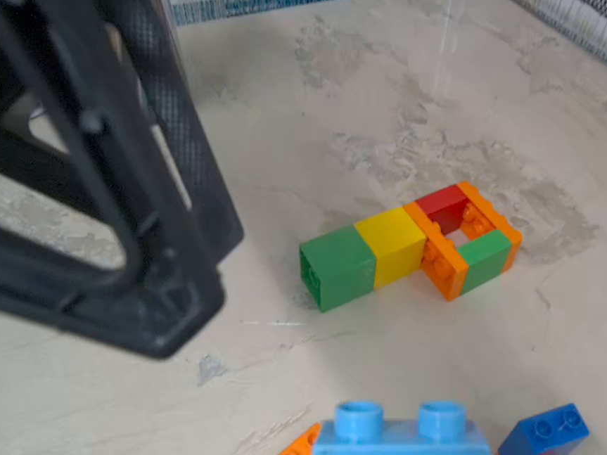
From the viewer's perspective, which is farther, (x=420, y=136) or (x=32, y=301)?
(x=420, y=136)

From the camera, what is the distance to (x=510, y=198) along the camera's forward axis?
0.377m

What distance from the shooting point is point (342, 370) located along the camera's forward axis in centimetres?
28.2

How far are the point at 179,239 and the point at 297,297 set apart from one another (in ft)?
0.782

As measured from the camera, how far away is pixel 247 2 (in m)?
0.644

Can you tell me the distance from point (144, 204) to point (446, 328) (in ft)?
0.829

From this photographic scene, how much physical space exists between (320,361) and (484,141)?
0.863ft

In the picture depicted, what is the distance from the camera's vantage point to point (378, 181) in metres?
0.393

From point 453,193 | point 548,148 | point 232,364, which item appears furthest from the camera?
point 548,148

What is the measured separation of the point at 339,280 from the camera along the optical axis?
0.963ft

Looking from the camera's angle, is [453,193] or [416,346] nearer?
[416,346]

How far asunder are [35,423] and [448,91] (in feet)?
1.392

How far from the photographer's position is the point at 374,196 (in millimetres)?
381

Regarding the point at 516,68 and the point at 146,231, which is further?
the point at 516,68

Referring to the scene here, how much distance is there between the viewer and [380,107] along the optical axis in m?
0.465

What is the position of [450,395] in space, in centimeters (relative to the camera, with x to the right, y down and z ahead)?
(8.8, 9.3, 26.6)

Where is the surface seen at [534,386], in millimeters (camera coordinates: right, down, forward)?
(143, 91, 266)

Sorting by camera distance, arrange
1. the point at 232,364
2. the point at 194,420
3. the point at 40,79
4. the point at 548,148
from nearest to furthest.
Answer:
the point at 40,79
the point at 194,420
the point at 232,364
the point at 548,148

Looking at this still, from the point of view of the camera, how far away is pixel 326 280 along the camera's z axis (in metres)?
0.288

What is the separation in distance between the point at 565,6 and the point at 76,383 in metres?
0.653

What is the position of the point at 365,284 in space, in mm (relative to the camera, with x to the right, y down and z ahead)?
(42, 35, 309)

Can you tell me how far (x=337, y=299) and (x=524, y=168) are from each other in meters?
0.221

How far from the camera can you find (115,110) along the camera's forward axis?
77 millimetres
